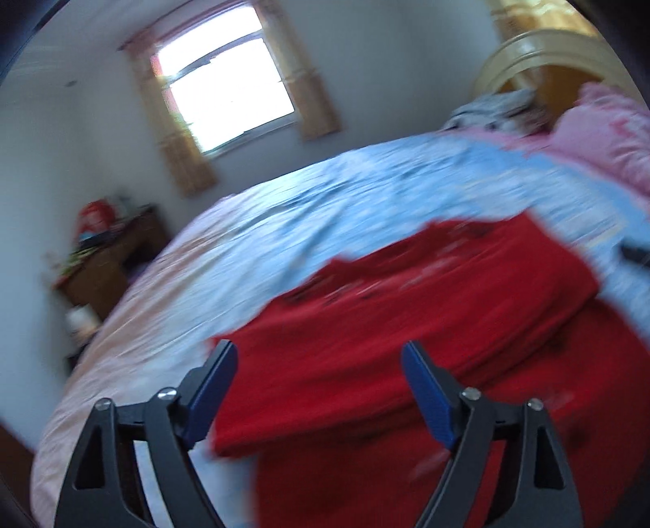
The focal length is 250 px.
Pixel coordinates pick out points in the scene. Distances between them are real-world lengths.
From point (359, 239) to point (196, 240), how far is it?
0.61 meters

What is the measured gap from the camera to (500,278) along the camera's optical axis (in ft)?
0.64

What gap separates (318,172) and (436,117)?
1.59m

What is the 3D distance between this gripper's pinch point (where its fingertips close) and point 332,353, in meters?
0.09

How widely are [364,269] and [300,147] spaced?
1.93 meters

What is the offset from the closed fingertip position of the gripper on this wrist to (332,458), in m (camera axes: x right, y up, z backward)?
(0.011, -0.090, -0.008)

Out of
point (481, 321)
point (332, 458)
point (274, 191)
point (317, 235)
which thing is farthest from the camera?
point (274, 191)

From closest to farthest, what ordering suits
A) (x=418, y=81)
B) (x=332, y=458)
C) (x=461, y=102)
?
(x=332, y=458) < (x=461, y=102) < (x=418, y=81)

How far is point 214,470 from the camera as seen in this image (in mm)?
157

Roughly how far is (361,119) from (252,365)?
2.10 meters

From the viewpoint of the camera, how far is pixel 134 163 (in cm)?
177.1

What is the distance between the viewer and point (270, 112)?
1783 mm

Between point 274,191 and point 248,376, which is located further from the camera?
point 274,191

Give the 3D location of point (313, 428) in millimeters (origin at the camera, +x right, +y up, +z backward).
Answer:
(-2, -107, -154)

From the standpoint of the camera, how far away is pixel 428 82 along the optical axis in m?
1.52

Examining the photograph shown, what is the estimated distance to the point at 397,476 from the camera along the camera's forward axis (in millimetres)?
115

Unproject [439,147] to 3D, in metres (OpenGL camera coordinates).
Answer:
(0.459, 0.486, -0.755)

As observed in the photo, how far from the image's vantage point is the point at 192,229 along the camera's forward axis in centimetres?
98.4

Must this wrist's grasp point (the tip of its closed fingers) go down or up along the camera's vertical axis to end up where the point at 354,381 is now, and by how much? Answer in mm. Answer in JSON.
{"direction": "down", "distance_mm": 45}

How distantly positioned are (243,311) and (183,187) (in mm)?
2082

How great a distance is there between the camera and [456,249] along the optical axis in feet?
0.89

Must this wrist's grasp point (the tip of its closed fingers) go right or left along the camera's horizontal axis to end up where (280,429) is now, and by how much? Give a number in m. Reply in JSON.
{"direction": "left", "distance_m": 0.026}

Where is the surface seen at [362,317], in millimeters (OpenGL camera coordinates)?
(43, -38, -233)

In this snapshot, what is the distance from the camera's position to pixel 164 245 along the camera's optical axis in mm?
2039

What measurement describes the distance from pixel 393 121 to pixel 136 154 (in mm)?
2403

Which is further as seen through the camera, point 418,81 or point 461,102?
point 418,81
